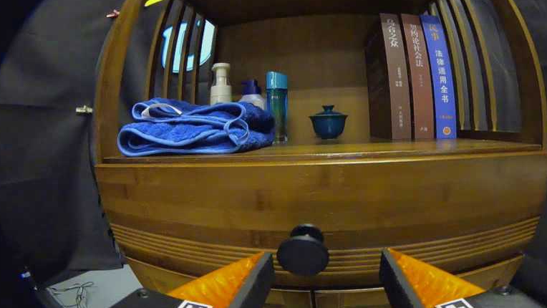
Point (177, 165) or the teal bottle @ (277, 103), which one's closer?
point (177, 165)

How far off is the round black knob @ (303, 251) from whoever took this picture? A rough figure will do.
0.14 metres

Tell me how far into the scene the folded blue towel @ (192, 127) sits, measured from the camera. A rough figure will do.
0.24 metres

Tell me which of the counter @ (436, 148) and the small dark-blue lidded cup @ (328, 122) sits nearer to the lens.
the counter

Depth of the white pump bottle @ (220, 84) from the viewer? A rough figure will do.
0.44 metres

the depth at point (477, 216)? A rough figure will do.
0.14 metres

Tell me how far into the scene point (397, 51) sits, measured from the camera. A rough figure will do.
0.31 metres

